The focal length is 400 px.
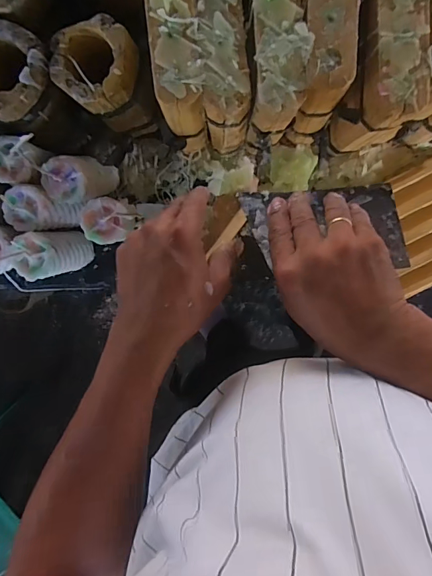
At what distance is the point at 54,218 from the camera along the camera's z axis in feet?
1.584

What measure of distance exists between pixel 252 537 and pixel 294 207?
25.4cm

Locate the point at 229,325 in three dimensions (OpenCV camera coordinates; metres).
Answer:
(0.045, 0.124, 1.340)

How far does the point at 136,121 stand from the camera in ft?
1.681

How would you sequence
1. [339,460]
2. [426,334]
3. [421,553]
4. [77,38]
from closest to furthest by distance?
[421,553] → [339,460] → [426,334] → [77,38]

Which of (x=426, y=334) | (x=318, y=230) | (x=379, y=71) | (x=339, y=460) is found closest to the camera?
(x=339, y=460)

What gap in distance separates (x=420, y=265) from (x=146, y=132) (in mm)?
435

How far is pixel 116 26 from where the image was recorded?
41.9 cm

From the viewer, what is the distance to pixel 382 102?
375 millimetres

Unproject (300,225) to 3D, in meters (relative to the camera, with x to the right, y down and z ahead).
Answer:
(0.071, -0.053, 0.342)

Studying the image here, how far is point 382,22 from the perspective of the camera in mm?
362

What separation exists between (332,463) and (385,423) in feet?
0.154

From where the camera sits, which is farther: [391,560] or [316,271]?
[316,271]

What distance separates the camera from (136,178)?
0.587 meters

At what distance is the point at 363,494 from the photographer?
21.0 cm

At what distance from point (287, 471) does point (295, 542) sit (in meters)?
0.042

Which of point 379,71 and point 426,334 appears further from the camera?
point 379,71

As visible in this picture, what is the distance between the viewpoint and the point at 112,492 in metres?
0.322

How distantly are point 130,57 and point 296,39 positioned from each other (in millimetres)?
177

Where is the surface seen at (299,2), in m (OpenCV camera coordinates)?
(0.076, -0.258, 0.365)

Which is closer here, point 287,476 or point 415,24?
point 287,476

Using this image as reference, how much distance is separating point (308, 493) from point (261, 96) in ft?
1.081

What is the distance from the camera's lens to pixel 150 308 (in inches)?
12.13
